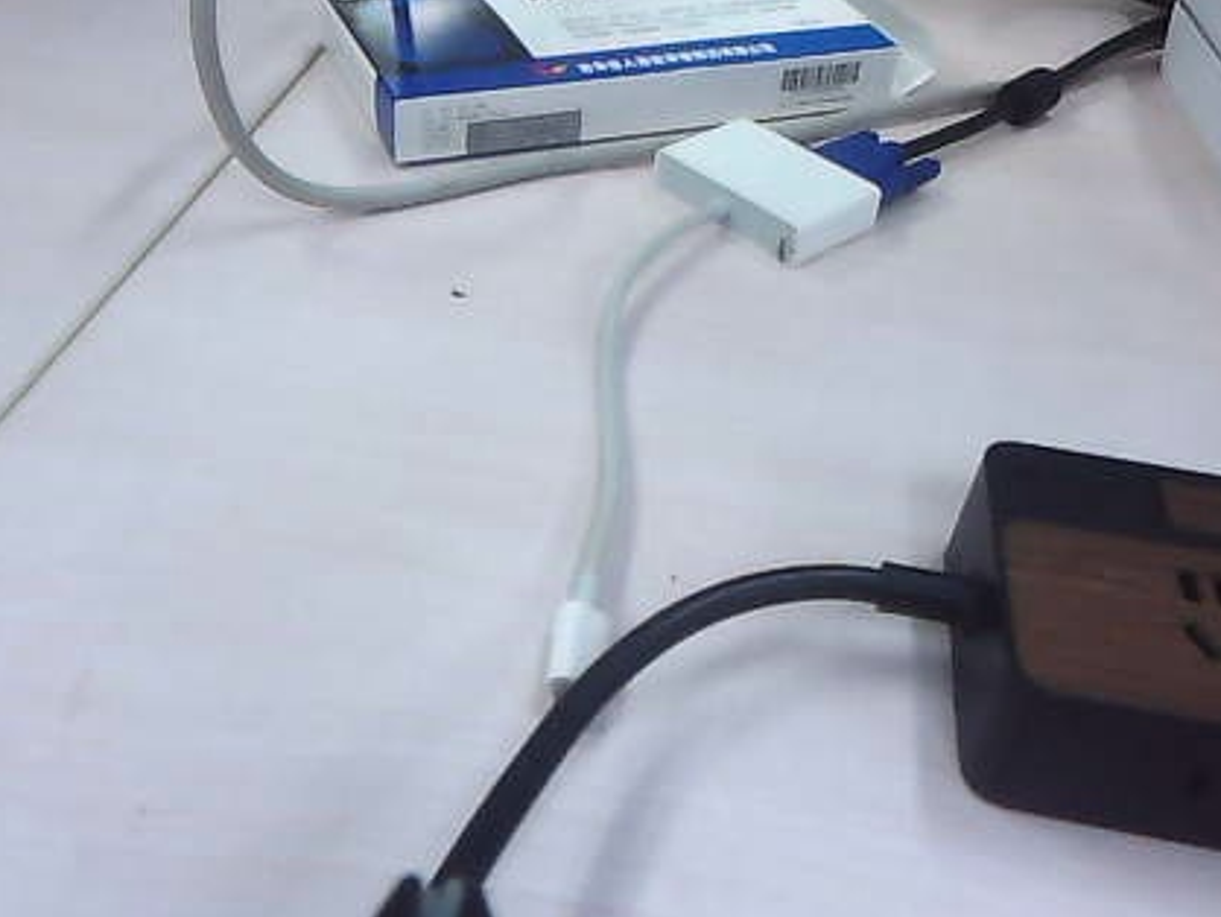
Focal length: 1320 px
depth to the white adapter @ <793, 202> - 39.5 centimeters
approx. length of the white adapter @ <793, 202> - 6.2 centimeters
